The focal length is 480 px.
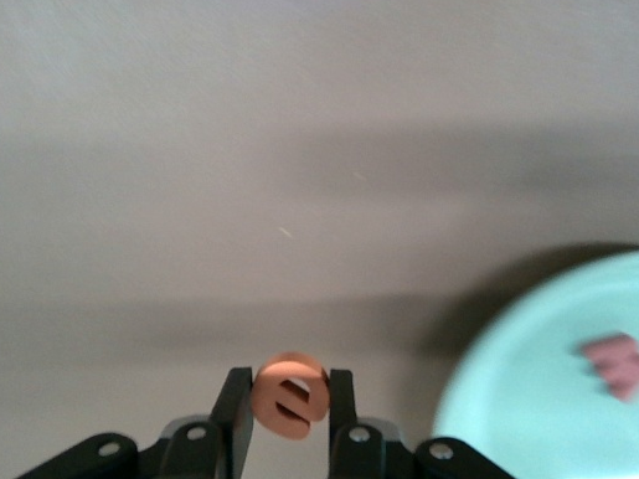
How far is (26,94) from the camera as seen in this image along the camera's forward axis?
0.698ft

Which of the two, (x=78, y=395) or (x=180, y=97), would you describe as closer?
(x=180, y=97)

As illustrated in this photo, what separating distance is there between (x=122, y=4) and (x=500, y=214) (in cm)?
19.2

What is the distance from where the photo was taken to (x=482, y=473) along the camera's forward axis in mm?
103

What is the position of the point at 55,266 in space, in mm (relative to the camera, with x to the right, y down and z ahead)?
(-130, 13, 237)

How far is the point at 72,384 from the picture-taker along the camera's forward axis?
257 mm

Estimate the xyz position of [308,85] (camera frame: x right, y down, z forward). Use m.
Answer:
(-0.005, -0.068, 0.208)

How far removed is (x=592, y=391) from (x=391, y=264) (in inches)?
4.88

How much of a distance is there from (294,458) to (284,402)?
13.2cm

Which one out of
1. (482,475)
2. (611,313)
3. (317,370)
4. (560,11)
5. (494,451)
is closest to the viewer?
(482,475)

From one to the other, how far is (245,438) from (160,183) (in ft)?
0.410

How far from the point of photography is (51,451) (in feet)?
0.887

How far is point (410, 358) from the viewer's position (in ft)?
0.809

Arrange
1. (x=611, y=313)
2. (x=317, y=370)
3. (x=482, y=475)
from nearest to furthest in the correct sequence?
(x=482, y=475)
(x=317, y=370)
(x=611, y=313)

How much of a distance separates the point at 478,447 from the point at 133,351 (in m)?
0.185

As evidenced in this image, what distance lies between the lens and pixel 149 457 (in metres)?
0.118

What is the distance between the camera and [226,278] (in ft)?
0.776

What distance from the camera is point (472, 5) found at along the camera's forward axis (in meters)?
0.197

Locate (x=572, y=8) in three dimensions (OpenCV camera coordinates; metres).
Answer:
(0.107, -0.097, 0.196)

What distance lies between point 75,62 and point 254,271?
4.85 inches

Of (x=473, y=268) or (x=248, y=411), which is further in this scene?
(x=473, y=268)

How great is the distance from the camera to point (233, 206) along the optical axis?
0.226 meters

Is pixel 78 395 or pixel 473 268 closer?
pixel 473 268
